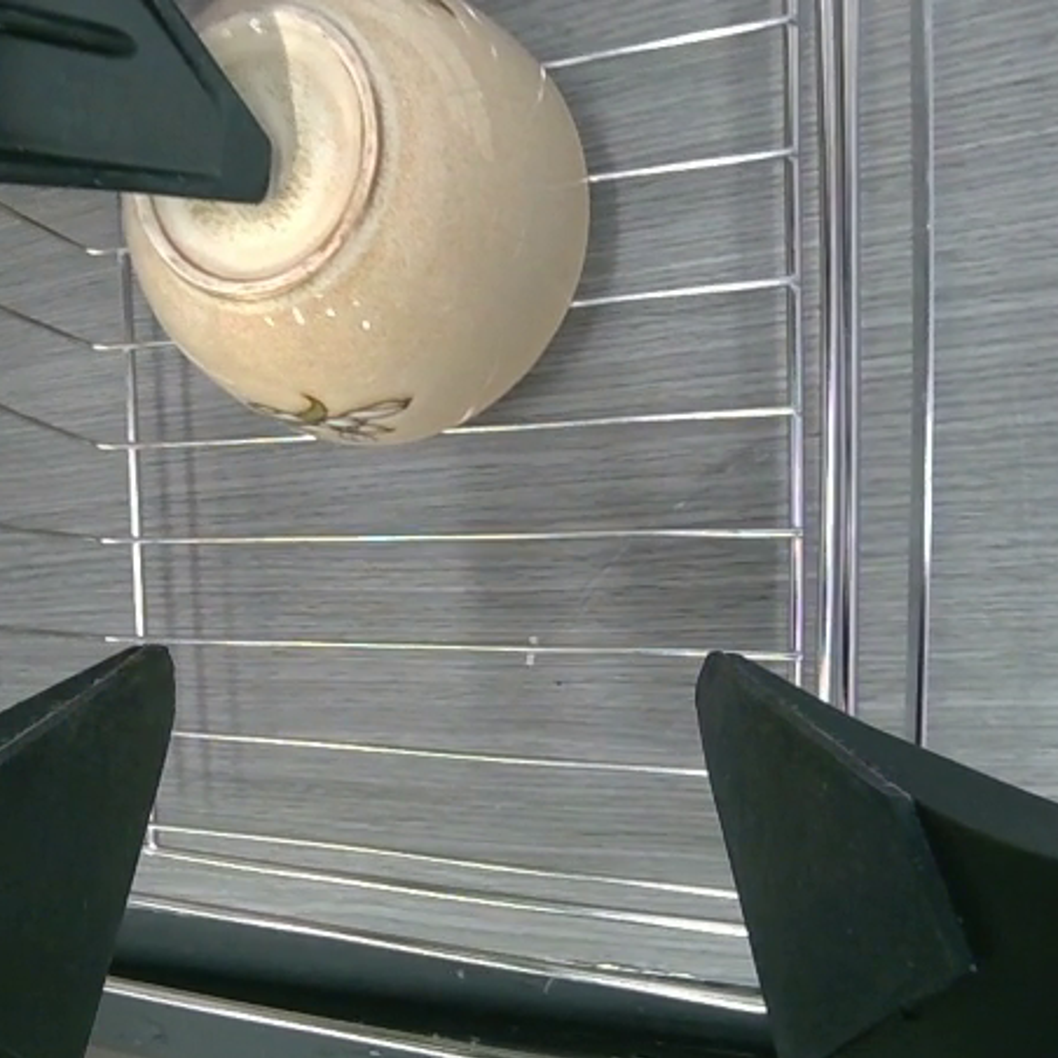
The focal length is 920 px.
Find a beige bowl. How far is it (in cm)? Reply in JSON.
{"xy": [366, 305], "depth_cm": 19.1}
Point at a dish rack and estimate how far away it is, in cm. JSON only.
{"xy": [438, 642], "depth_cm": 28.1}
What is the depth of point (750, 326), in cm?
24.2
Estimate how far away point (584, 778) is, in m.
0.27
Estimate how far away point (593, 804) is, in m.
0.27
